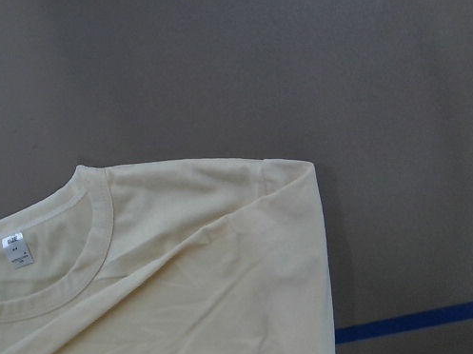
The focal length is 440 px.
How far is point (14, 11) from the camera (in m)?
0.34
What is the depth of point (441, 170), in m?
0.26
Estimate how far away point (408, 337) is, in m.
0.27
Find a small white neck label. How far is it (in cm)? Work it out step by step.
Location: (13, 245)
Edges: (10, 236), (23, 265)
Size in the image = √((23 − 10)² + (265 − 236)²) = 32 px
True size ≈ 2.5 cm
Distance from the camera = focal length × true size / size in the image = 440 × 2.5 / 32 = 34.4 cm
